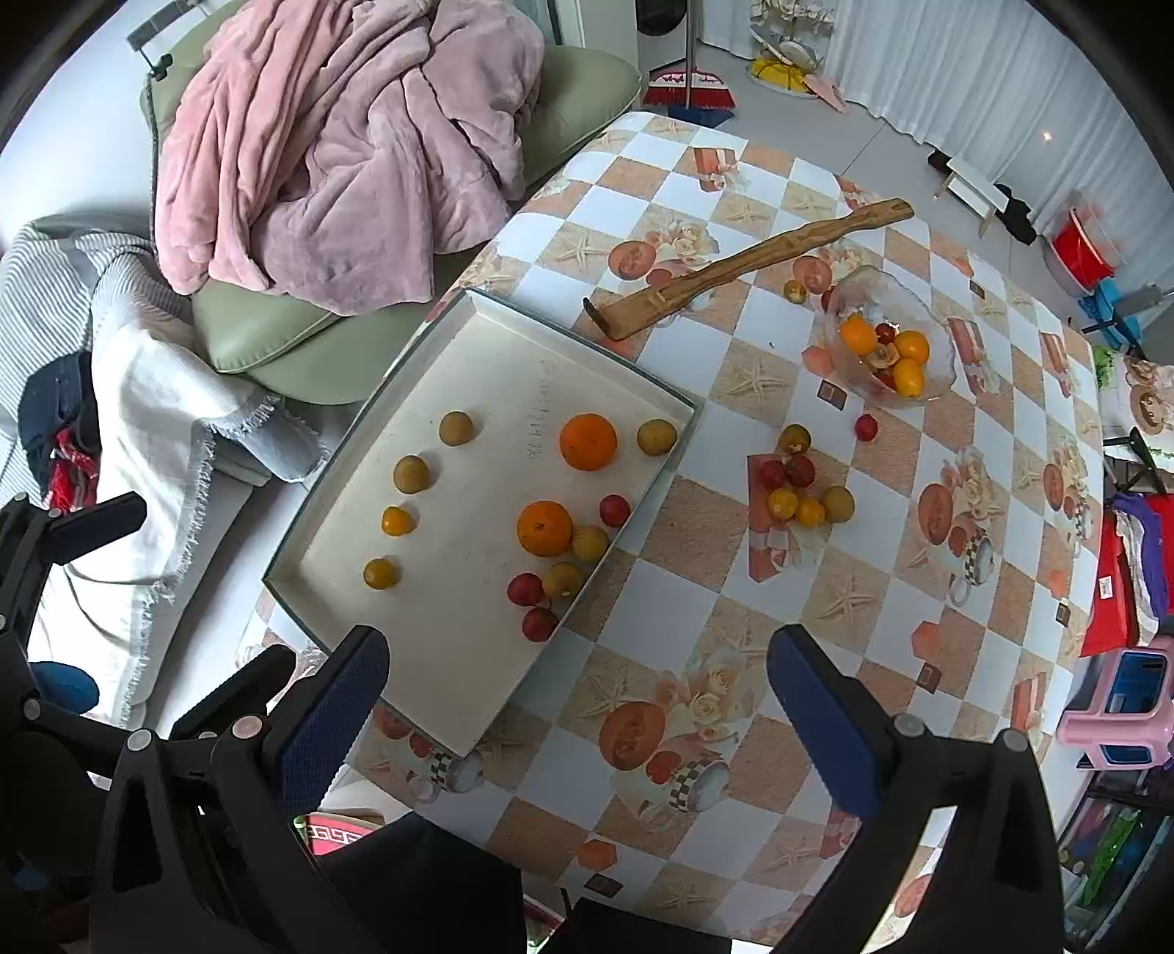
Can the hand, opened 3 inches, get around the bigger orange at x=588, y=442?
Yes.
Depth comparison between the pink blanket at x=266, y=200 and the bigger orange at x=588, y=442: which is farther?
The pink blanket.
